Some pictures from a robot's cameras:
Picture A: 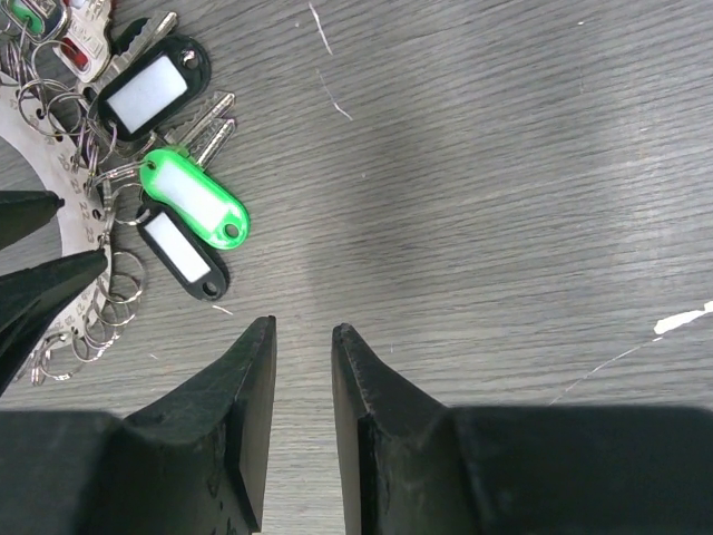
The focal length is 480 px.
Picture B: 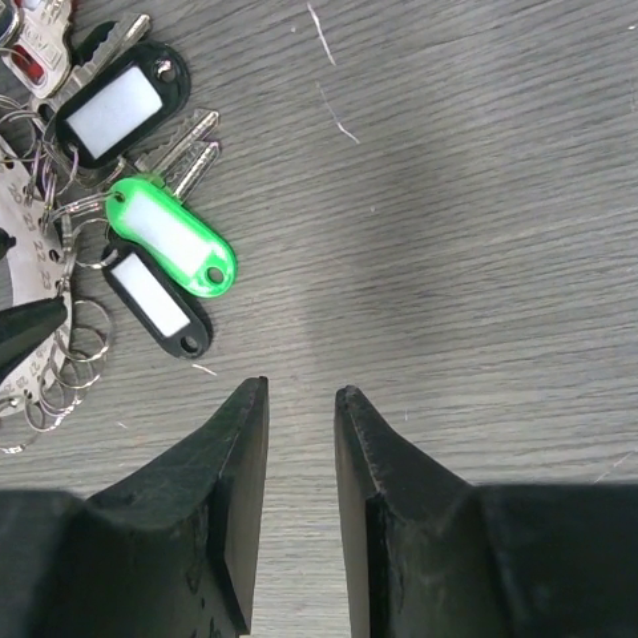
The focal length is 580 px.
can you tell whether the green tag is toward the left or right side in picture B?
left
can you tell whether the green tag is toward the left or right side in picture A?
left
